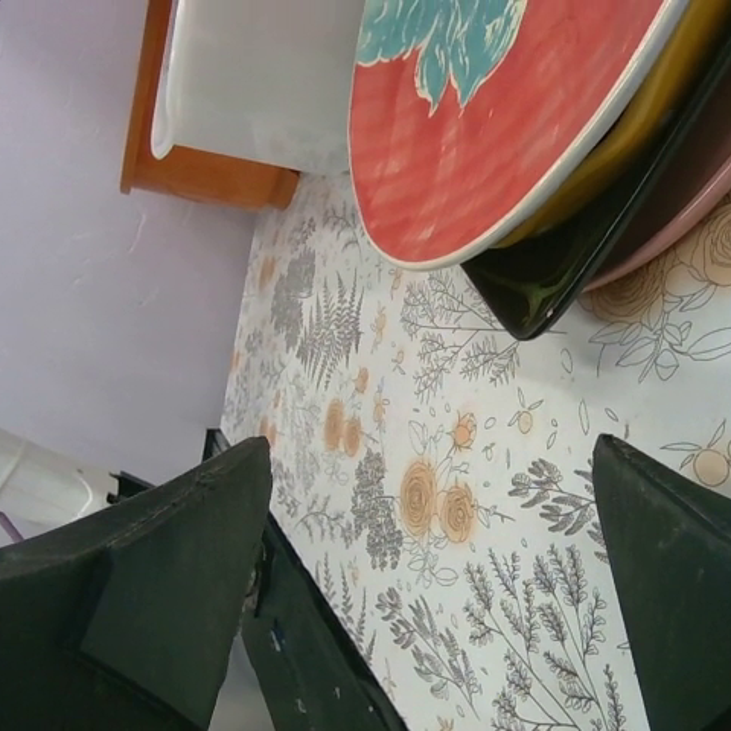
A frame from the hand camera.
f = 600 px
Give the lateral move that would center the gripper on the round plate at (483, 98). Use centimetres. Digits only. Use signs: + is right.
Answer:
1.8
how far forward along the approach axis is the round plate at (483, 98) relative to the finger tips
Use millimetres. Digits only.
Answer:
135
